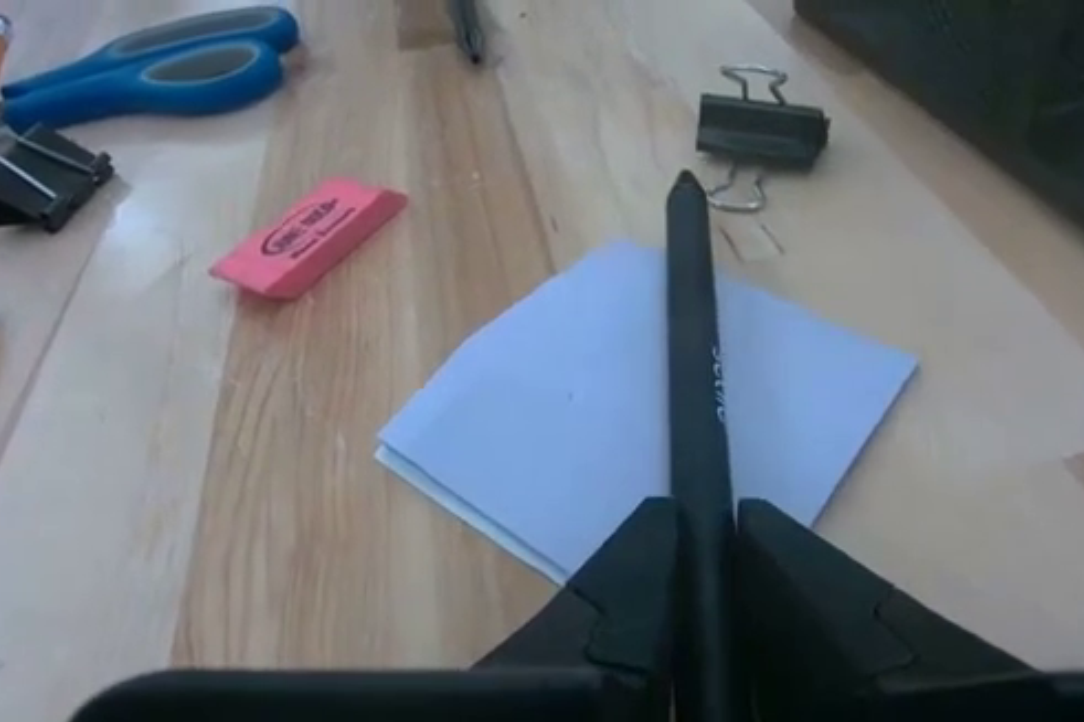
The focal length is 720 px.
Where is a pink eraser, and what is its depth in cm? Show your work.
Position in the image: (285, 257)
Edge pixels: (246, 287), (379, 188)
Size in pixels = sqrt((379 - 246)^2 + (287 - 188)^2) = 166 px
Physical size: about 4.4 cm
Distance from the camera = focal length * physical size / size in pixels = 720 * 4.4 / 166 = 19.1 cm
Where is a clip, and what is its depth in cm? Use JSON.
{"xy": [45, 175], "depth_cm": 20.6}
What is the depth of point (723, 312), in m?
0.15
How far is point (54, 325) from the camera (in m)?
0.18
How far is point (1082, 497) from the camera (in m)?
0.12
